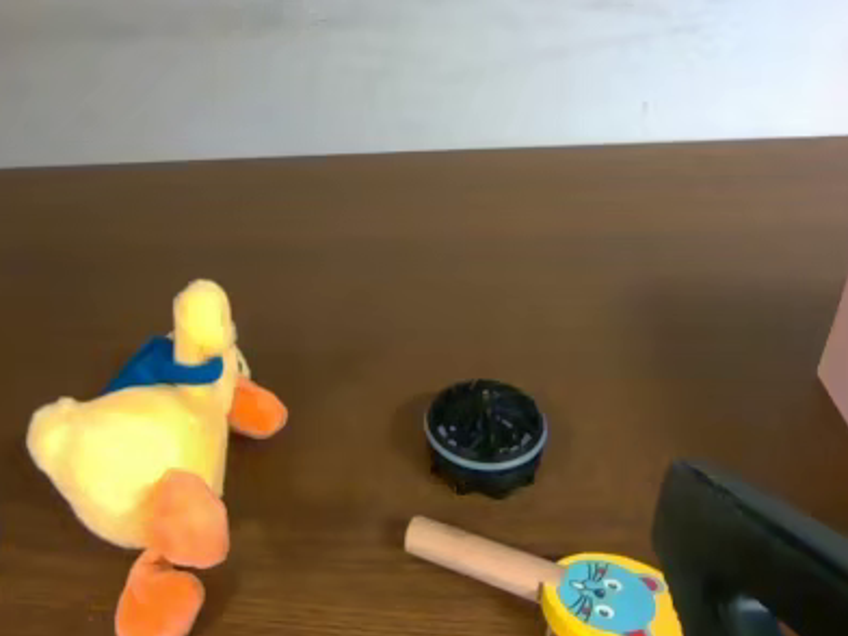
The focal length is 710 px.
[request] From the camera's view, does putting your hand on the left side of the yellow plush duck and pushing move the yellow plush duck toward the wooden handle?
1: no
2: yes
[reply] 2
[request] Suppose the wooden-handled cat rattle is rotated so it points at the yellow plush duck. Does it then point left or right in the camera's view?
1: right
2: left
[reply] 2
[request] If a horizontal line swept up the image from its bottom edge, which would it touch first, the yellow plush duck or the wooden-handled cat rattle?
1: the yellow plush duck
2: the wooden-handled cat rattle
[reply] 2
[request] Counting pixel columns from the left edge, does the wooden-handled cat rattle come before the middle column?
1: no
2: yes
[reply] 1
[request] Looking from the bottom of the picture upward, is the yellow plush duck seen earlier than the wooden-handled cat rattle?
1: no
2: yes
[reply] 1
